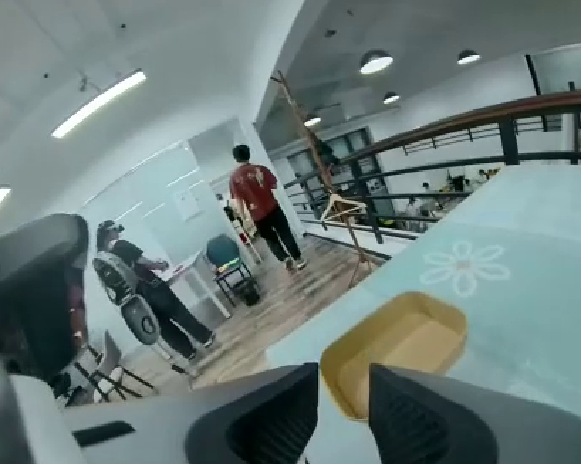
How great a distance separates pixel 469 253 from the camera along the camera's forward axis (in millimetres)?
341

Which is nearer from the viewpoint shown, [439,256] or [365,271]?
[439,256]

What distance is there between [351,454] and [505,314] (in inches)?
11.04

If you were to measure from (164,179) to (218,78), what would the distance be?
1709 millimetres

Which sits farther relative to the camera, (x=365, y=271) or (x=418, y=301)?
(x=365, y=271)

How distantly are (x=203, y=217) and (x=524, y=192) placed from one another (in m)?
3.57

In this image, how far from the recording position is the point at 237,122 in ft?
11.15

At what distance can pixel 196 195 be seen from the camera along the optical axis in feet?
10.83

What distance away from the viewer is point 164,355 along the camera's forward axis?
2301mm

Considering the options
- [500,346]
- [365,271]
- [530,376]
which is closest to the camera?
[530,376]

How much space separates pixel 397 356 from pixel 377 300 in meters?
0.16

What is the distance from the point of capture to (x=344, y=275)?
75.38 inches

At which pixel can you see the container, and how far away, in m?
(397,345), 0.237 m

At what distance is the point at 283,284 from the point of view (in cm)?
245.5

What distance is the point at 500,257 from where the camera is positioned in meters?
0.28

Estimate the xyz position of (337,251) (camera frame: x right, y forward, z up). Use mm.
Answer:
(549, 2504, -233)

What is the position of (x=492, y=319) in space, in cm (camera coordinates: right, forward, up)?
(27.5, 20.0, -11.9)

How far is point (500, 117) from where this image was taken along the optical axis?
545 mm
